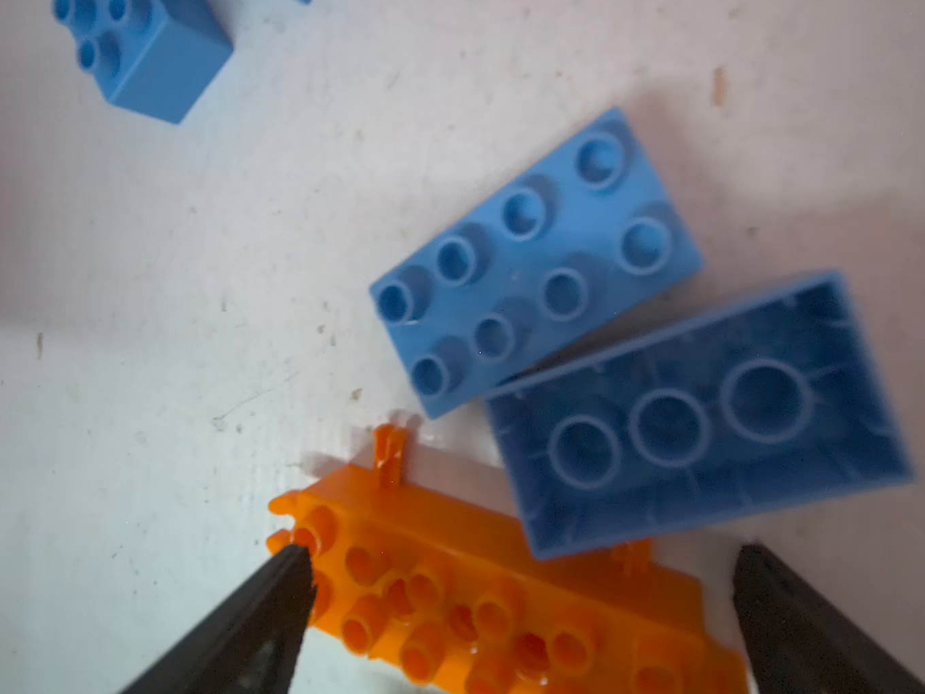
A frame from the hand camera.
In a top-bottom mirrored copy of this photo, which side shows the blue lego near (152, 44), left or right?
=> Left.
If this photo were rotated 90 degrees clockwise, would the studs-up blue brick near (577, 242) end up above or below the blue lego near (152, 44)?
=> Below.
